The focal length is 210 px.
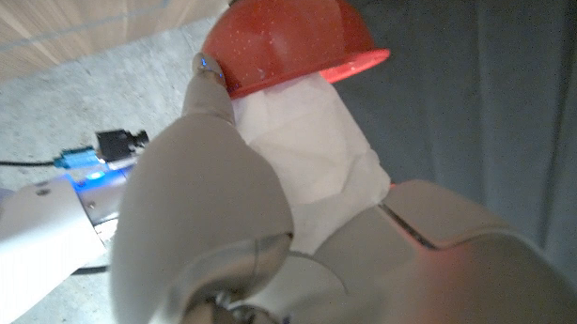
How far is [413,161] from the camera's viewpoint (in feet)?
1.700

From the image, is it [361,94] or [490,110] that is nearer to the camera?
[490,110]

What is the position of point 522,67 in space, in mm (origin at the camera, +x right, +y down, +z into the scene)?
(328, -123, 315)

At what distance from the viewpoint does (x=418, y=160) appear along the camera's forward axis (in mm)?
506

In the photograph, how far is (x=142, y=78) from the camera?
2.232 feet

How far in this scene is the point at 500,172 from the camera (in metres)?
0.396

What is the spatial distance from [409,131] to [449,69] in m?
0.138

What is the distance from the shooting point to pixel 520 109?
33.7cm

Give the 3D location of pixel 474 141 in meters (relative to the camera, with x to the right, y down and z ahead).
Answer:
(0.340, -0.034, 0.402)

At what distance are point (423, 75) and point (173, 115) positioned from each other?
75.7 centimetres

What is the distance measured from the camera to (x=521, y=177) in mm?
378

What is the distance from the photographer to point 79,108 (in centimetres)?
60.2

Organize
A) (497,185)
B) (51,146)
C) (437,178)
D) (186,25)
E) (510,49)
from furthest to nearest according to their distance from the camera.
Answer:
(186,25), (51,146), (437,178), (497,185), (510,49)

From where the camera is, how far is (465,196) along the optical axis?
0.465 meters

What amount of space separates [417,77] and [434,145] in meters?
0.138

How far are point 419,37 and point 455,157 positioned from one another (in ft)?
0.750

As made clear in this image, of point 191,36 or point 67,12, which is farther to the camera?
point 191,36

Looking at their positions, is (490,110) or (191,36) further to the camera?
(191,36)

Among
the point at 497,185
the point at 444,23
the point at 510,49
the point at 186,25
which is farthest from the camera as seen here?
the point at 186,25

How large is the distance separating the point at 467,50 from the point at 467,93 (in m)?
0.065

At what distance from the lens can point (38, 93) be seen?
55.1cm

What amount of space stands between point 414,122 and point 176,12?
26.53 inches

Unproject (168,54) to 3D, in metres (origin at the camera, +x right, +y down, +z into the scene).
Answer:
(-0.415, -0.343, 0.713)
